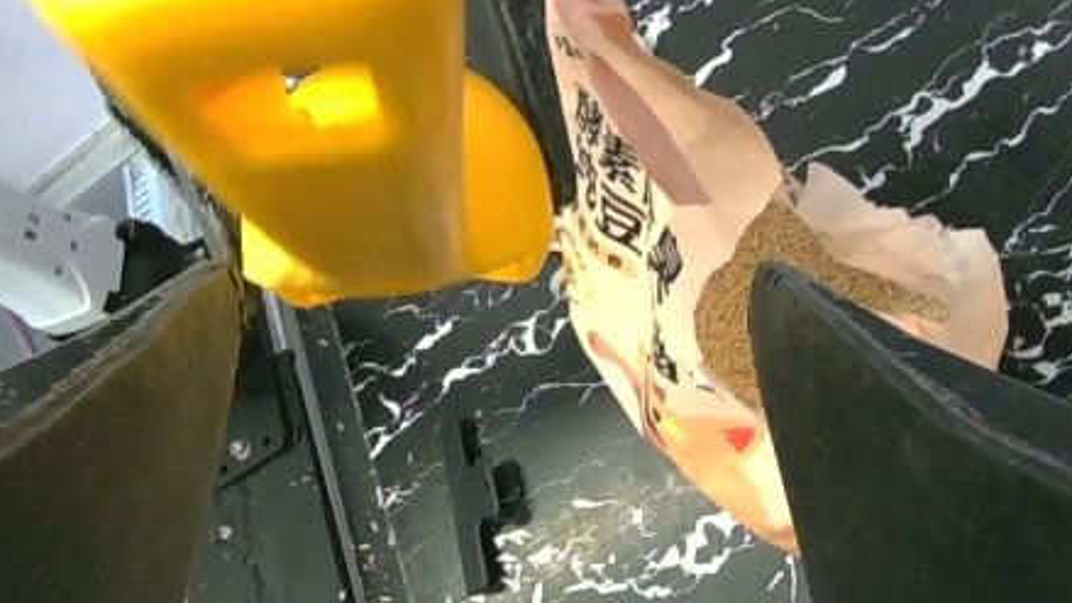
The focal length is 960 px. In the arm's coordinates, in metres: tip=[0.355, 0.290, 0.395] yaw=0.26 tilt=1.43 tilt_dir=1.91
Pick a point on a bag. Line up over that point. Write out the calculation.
Bag: pixel (682, 318)
Going straight down, the gripper lands at: (901, 577)
Gap right in the image ~ -0.024 m
Gap up in the image ~ 0.058 m
Image right, in the arm's axes = (cos(yaw), sin(yaw)) = (cos(0.26), sin(0.26)) = (0.966, 0.257)
Image up, in the arm's axes = (-sin(yaw), cos(yaw)) = (-0.257, 0.966)
Move = gap right * image right + gap up * image up = -0.024 * (0.966, 0.257) + 0.058 * (-0.257, 0.966) = (-0.038, 0.050) m
Goal = tip + move = (0.355, 0.290) + (-0.038, 0.050) = (0.317, 0.340) m
Distance to move = sqrt((-0.038)**2 + 0.050**2) = 0.063 m
Lined up to begin with (within 0.02 m)? 0.063 >= 0.02, so no
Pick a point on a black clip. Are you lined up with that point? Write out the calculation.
Black clip: pixel (487, 494)
Going straight down, the gripper lands at: (901, 577)
Gap right in the image ~ -0.214 m
Gap up in the image ~ 0.059 m
Image right, in the arm's axes = (cos(yaw), sin(yaw)) = (cos(0.26), sin(0.26)) = (0.966, 0.257)
Image up, in the arm's axes = (-sin(yaw), cos(yaw)) = (-0.257, 0.966)
Move = gap right * image right + gap up * image up = -0.214 * (0.966, 0.257) + 0.059 * (-0.257, 0.966) = (-0.222, 0.002) m
Goal = tip + move = (0.355, 0.290) + (-0.222, 0.002) = (0.133, 0.292) m
Distance to move = sqrt((-0.222)**2 + 0.002**2) = 0.222 m
Lined up (within 0.02 m)? 0.222 >= 0.02, so no
